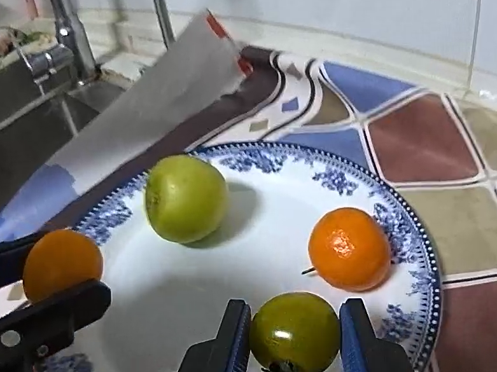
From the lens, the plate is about 7.9 inches away.
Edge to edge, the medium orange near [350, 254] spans 1.6 inches.
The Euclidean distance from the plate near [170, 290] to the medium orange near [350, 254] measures 3.9 inches.
